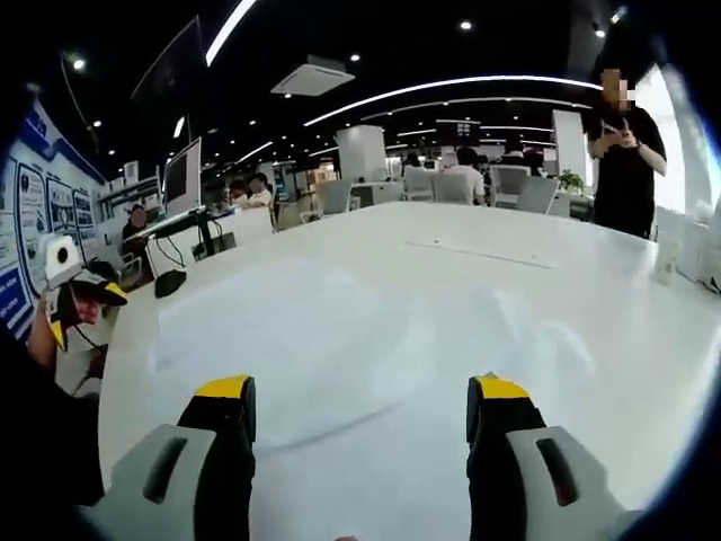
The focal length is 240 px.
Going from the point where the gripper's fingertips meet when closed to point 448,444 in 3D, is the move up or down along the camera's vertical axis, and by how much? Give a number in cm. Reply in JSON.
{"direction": "down", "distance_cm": 4.3}

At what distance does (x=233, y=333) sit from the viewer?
9.21 inches

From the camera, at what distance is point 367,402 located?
144 millimetres

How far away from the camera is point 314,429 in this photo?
125 millimetres

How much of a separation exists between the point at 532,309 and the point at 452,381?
0.14 metres

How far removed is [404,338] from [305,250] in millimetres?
352

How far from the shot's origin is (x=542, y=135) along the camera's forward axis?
4.13m

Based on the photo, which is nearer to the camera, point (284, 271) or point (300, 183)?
point (284, 271)

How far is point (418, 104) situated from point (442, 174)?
381.1 centimetres

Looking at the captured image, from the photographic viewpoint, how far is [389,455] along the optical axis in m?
0.10

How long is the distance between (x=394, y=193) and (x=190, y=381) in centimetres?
375.8

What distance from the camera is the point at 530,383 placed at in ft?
0.42

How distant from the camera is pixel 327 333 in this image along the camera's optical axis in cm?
22.4

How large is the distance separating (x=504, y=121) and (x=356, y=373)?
7009 mm

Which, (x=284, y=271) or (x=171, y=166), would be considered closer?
(x=284, y=271)

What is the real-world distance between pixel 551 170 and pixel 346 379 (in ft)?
19.24

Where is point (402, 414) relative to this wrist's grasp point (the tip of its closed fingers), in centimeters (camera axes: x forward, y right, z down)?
(0.4, 1.5, 3.5)

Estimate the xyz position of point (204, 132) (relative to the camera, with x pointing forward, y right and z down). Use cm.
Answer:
(358.6, -335.2, -303.0)

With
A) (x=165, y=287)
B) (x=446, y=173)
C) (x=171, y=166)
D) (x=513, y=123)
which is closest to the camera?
(x=165, y=287)

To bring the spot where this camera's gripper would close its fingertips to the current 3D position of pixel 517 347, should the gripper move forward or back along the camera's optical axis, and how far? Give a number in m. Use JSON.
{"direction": "forward", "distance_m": 0.037}

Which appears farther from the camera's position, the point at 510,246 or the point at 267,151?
the point at 267,151

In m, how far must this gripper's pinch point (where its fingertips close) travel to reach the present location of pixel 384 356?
0.06

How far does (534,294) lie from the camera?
23.4 centimetres

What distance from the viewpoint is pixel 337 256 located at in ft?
1.45

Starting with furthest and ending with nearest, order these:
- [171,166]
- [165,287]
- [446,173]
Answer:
[446,173], [171,166], [165,287]

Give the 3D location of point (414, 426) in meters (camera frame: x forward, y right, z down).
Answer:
(0.121, 0.032, 0.094)

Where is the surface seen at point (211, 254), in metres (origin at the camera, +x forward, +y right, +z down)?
(0.812, -0.598, -0.078)
